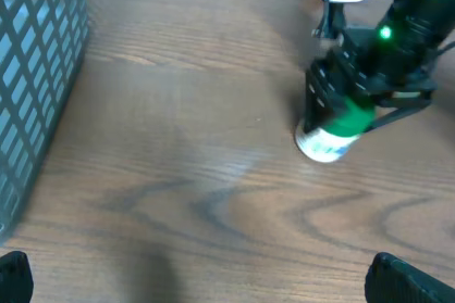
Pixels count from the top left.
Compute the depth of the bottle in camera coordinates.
About 0.406 meters

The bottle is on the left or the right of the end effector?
Right

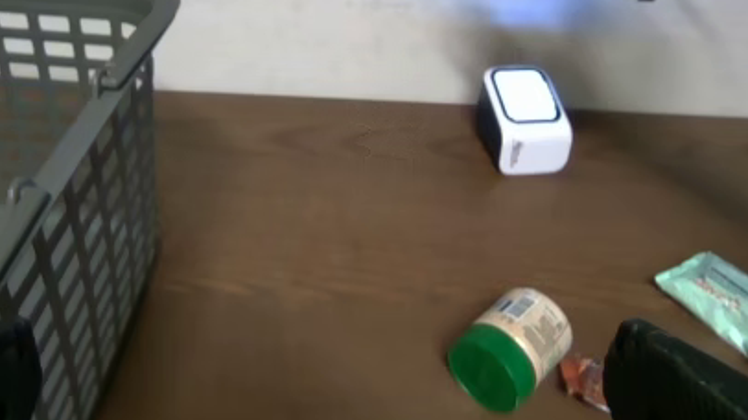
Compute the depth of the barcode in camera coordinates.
About 0.485 meters

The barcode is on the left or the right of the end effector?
Right

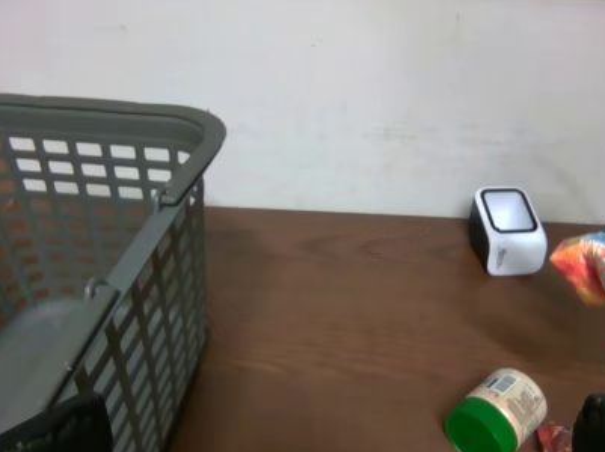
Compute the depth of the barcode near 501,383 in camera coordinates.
About 0.486 meters

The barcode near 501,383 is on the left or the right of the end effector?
Right

